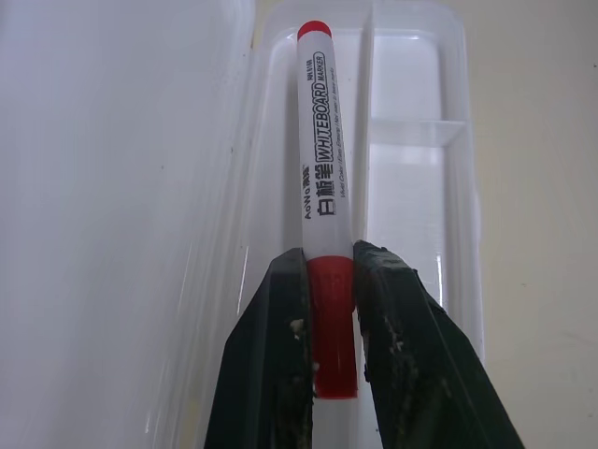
Where along the depth axis is the white barrel, counting from the camera in millimetres? Tell me briefly.
Answer: Looks like 106mm.
